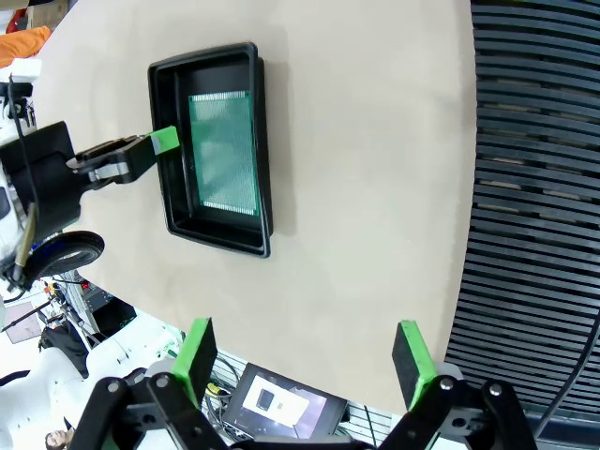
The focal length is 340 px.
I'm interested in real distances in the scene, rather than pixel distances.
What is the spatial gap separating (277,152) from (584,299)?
0.27m

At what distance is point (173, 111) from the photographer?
0.32m

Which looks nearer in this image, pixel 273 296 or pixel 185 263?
pixel 273 296

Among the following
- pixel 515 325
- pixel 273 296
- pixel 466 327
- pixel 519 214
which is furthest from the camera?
pixel 273 296

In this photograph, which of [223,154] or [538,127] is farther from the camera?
[223,154]

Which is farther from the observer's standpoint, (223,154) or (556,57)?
(223,154)

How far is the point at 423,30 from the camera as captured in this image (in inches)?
7.32

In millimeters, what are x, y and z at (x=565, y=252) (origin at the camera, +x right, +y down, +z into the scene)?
(169, 12, 166)

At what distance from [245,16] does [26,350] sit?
3.27m

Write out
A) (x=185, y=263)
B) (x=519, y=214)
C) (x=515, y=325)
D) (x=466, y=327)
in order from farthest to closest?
(x=185, y=263)
(x=466, y=327)
(x=515, y=325)
(x=519, y=214)

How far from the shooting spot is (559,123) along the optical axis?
14.6cm

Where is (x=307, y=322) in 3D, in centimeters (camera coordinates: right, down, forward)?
(0.8, 9.5, 35.0)

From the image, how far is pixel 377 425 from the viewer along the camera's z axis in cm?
53.6

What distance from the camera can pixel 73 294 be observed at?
158.5 cm

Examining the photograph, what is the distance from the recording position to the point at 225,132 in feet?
1.02

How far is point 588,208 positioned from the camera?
15.0 cm

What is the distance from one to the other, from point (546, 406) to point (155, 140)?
0.43 metres

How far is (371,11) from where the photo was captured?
198 mm

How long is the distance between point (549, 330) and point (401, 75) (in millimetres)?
212

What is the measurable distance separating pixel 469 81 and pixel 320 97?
0.11m

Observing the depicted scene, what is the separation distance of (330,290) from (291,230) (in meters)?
0.07

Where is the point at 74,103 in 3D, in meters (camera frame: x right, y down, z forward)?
(-0.407, -0.234, 0.474)

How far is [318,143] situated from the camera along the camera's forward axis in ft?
0.87
